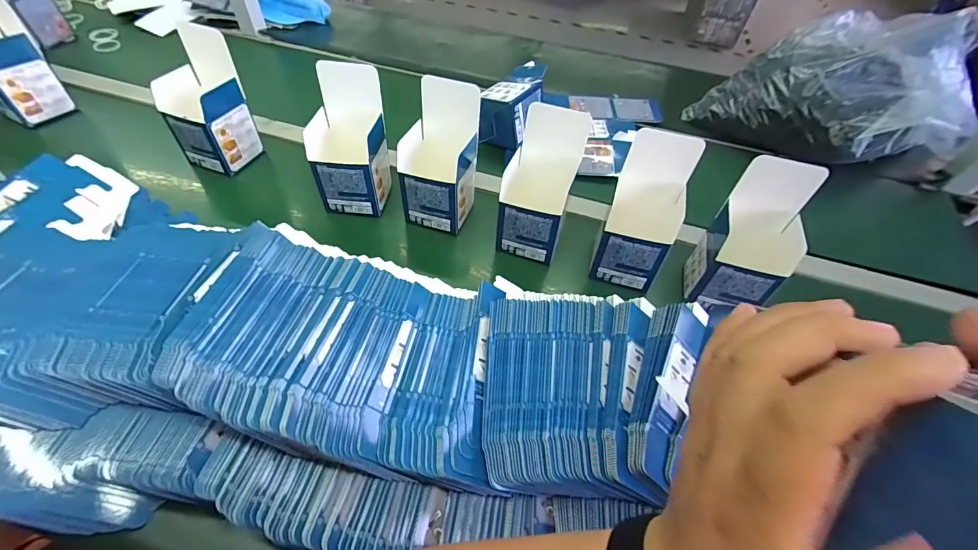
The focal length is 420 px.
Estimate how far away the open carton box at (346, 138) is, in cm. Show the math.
Edge pixels: (334, 61), (354, 214)
Physical span ≈ 21.7 cm
Span in pixels = sqrt((354 - 334)^2 + (214 - 61)^2) = 154 px
Depth = focal length * physical span / span in pixels = 420 * 21.7 / 154 = 59.2 cm
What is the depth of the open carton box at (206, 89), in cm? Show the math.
Edge pixels: (179, 24), (231, 175)
Physical span ≈ 24.0 cm
Span in pixels = sqrt((231 - 179)^2 + (175 - 24)^2) = 160 px
Depth = focal length * physical span / span in pixels = 420 * 24.0 / 160 = 63.0 cm
